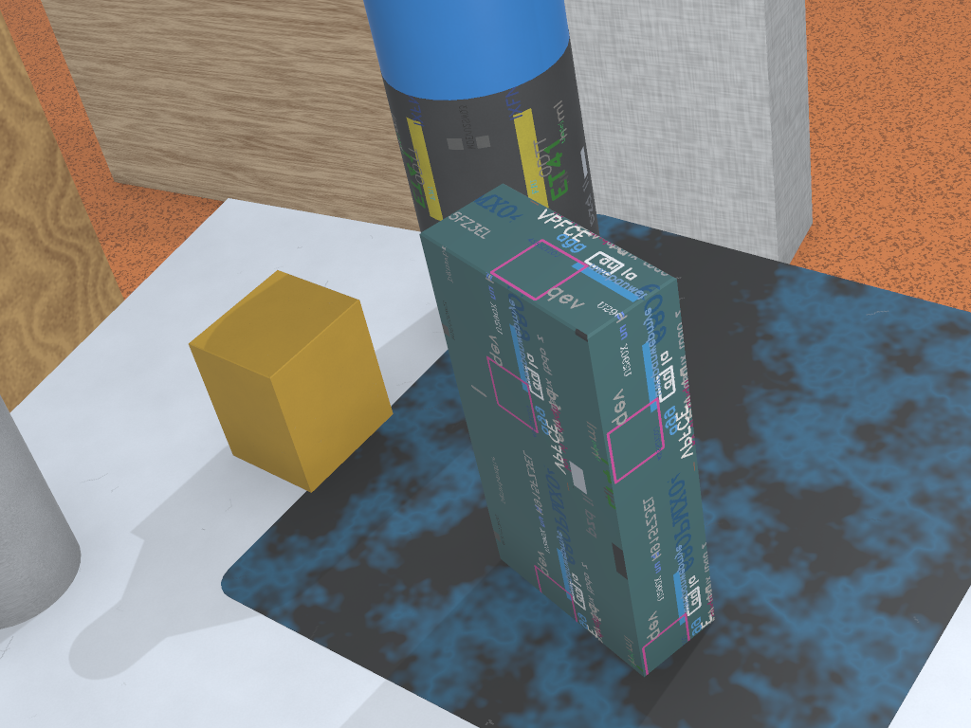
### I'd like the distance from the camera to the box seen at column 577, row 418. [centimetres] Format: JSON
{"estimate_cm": 49.6}

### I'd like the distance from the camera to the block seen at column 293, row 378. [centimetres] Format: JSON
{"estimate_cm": 65.1}

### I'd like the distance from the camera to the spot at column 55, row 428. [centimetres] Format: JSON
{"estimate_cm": 75.6}

